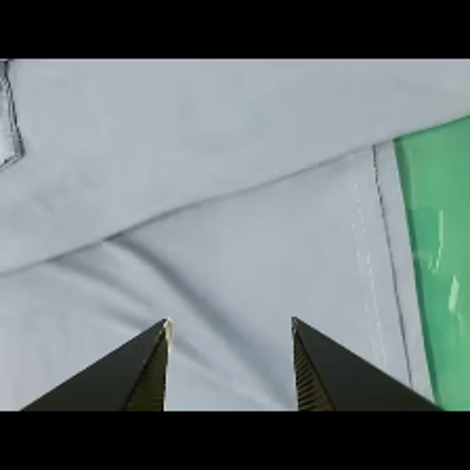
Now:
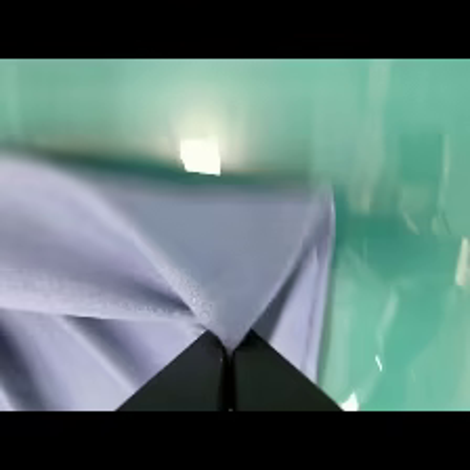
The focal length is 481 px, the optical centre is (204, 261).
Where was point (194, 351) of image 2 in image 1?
on the gripper
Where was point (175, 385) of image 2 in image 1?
on the gripper
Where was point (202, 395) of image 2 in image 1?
on the gripper
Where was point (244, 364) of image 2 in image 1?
on the gripper
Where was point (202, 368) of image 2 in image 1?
on the gripper
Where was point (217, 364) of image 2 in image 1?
on the gripper
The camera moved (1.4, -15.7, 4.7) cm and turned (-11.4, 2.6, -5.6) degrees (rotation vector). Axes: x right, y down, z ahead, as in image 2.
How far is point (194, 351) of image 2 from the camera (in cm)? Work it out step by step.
Match in image 1: it moves with the camera, so can't triangulate
Depth by eye ≈ 13.8 cm
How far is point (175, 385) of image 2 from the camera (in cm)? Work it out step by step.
Match in image 1: it moves with the camera, so can't triangulate
Depth by eye ≈ 11.5 cm
